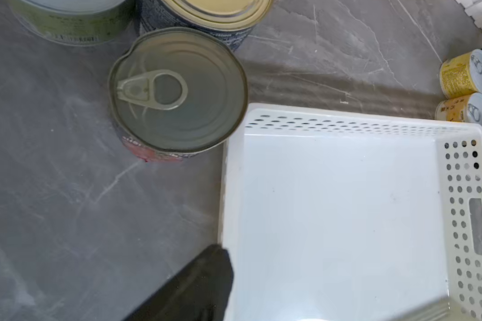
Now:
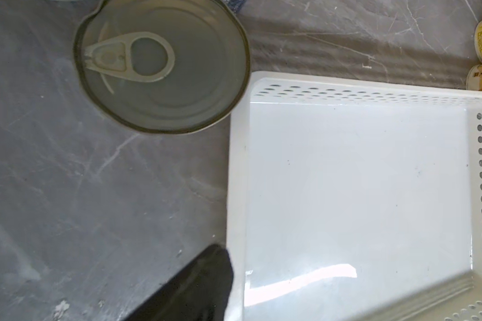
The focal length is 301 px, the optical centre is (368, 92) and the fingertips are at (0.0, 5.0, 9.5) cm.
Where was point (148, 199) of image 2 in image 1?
[142, 225]
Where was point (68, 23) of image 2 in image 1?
[80, 65]
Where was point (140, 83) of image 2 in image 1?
[159, 110]
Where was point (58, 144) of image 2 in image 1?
[62, 173]
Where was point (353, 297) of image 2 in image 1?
out of view
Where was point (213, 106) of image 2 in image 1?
[216, 130]
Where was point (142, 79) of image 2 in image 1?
[161, 107]
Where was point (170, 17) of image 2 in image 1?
[185, 58]
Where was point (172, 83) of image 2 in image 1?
[184, 110]
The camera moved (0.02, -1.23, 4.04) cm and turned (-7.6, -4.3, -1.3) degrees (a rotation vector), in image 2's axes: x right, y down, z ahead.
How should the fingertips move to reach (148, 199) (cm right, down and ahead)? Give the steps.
Match in image 1: (142, 225)
Lens distortion: small
Corrected for the turn = (142, 225) rotated by (7.6, 4.3, 1.3) degrees = (182, 170)
Disparity in x = 182 - 148 = 34 px
Pixels from centre = 182 - 368 = -186 px
Depth = (focal length * move right - pixels from centre * move ahead) / disparity = (301 * 0.02 - (-186) * 4.04) / 34 = (6.02 - (-751.44)) / 34 = 757.46 / 34 = 22.3 cm
Right of the camera ≈ -16.3 cm
Down from the camera ≈ 7.5 cm
Offset = (right, down, depth) - fingertips = (-16.3, 7.5, 22.3) - (0.0, 5.0, 9.5) = (-16.3, 2.5, 12.8) cm
Between the fingers? no
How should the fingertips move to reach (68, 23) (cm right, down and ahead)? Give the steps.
Match in image 1: (80, 65)
Lens distortion: small
Corrected for the turn = (80, 65) rotated by (7.6, 4.3, 1.3) degrees = (116, 21)
Disparity in x = 116 - 68 = 48 px
Pixels from centre = 116 - 368 = -252 px
Depth = (focal length * move right - pixels from centre * move ahead) / disparity = (301 * 0.02 - (-252) * 4.04) / 48 = (6.02 - (-1018.08)) / 48 = 1024.1 / 48 = 21.3 cm
Right of the camera ≈ -21.3 cm
Down from the camera ≈ -4.6 cm
Offset = (right, down, depth) - fingertips = (-21.3, -4.6, 21.3) - (0.0, 5.0, 9.5) = (-21.3, -9.6, 11.8) cm
Between the fingers? no
